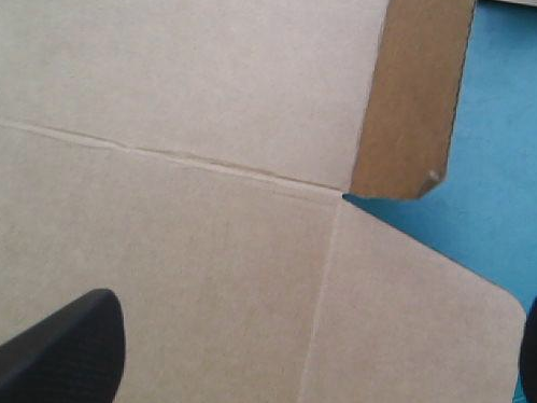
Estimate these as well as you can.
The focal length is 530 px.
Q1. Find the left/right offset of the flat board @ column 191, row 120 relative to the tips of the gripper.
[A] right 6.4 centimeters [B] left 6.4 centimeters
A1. B

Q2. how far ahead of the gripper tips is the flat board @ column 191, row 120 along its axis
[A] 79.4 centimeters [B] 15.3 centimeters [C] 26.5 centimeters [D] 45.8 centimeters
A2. B

